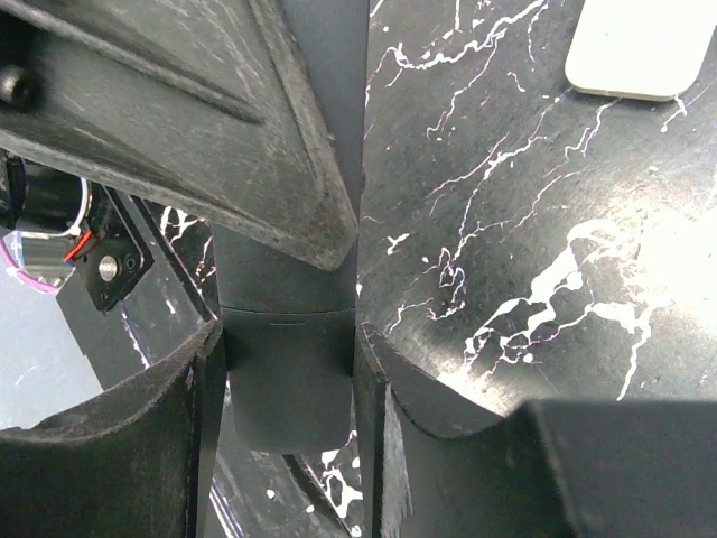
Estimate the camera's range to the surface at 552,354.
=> approximately 0.243 m
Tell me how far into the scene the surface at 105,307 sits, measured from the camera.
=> approximately 0.378 m
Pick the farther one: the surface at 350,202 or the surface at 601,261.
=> the surface at 601,261
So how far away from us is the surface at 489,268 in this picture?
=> approximately 0.257 m
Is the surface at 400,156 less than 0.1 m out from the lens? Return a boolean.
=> false
